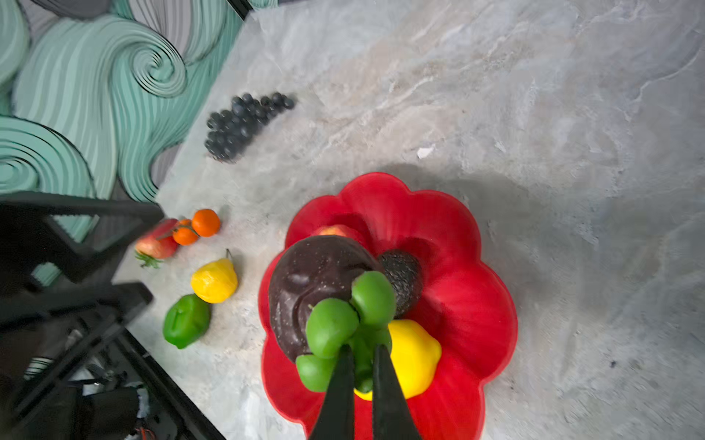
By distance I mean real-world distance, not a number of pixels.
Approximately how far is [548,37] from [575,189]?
0.187 meters

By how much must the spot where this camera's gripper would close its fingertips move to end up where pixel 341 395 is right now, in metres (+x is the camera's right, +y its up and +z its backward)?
(-0.005, 0.005, 0.028)

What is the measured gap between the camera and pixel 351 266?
0.107 metres

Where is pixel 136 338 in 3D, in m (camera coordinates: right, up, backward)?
(-0.392, -0.199, -0.428)

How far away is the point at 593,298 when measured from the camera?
0.211 m

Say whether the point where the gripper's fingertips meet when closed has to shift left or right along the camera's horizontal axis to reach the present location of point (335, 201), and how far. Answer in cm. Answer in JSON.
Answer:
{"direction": "left", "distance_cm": 3.0}

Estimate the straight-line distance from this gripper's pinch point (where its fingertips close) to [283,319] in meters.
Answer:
0.034

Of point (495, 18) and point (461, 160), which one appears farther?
point (495, 18)

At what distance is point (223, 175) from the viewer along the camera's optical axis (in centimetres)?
46.9

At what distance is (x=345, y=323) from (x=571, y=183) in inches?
10.54

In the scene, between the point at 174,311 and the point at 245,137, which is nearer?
the point at 174,311

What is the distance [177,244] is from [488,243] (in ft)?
1.654

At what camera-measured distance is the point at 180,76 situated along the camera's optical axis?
1.919ft

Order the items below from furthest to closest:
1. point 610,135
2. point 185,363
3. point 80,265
1. point 185,363
2. point 610,135
3. point 80,265

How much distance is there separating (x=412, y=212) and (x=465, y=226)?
57 millimetres

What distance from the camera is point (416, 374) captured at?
195 millimetres

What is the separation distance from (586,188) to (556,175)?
2.7cm

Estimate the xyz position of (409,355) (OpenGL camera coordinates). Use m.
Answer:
(0.038, -0.104, -0.199)

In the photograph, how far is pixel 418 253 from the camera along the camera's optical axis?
0.275m

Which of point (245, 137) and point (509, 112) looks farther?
point (245, 137)

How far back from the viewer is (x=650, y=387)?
0.183 m

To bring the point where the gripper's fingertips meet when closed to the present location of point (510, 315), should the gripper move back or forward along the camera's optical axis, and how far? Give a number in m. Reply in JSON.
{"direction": "forward", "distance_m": 0.094}

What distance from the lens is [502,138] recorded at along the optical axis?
28.3cm

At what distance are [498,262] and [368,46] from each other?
37.7 cm

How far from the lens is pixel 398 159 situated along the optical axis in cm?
32.8

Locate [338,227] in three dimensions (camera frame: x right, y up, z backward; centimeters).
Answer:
(-2.4, -1.0, -25.5)

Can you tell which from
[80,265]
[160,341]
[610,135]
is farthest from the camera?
[160,341]
